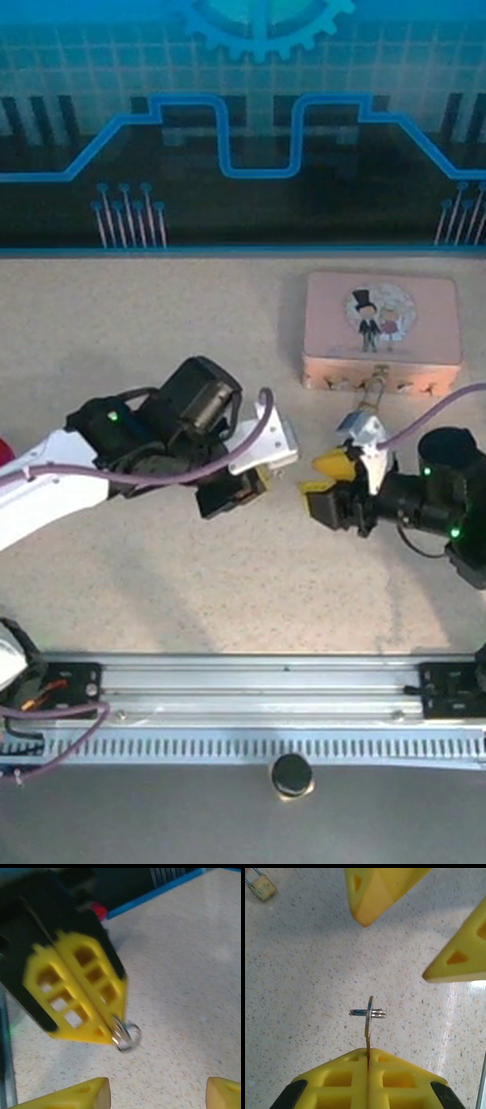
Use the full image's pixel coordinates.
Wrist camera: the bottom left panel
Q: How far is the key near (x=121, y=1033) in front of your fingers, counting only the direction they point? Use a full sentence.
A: Along the tool axis, the key near (x=121, y=1033) sits beyond the tool tip by 0.032 meters.
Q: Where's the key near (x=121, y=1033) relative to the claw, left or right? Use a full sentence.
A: Horizontally, the key near (x=121, y=1033) is offset from the gripper to the left.
